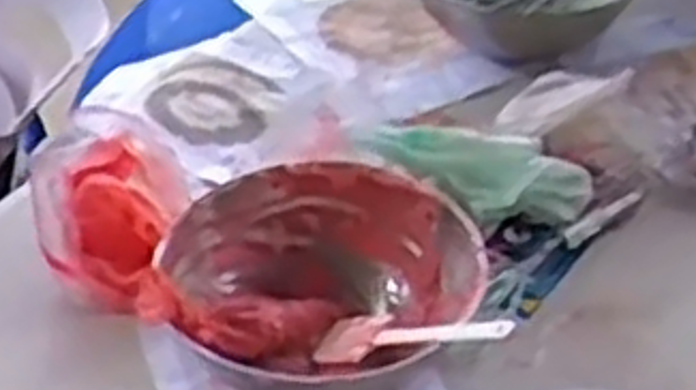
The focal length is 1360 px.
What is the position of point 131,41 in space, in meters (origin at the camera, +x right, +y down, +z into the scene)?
(-0.329, -0.232, 2.077)

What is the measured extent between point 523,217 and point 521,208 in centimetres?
1.3

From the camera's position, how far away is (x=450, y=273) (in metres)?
1.06

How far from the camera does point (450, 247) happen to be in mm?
1071

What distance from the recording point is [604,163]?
1.27 metres

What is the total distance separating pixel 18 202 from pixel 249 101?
1.156 feet

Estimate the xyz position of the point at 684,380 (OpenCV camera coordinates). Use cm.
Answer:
(28.8, 15.9, 115.9)

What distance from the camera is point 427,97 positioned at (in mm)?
1456

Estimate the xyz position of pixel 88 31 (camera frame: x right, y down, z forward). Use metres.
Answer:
(-0.356, -0.224, 1.878)

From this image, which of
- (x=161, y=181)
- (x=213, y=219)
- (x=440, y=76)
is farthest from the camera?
(x=440, y=76)

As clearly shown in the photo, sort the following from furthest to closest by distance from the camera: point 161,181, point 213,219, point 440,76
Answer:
point 440,76
point 161,181
point 213,219

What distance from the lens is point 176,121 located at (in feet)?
4.47

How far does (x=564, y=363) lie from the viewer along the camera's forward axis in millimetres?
1105

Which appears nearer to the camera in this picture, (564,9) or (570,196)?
(570,196)

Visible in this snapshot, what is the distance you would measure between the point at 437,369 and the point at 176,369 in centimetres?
20.6

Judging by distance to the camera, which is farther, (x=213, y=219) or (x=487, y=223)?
(x=487, y=223)

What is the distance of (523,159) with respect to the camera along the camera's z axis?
1.18 meters

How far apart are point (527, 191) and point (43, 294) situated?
0.42 metres

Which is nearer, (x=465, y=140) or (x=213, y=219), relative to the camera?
(x=213, y=219)

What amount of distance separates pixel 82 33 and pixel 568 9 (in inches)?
28.92

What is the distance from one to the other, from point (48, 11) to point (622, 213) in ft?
3.23

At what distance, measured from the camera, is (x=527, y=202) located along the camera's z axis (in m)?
1.19

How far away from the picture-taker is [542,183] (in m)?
1.17
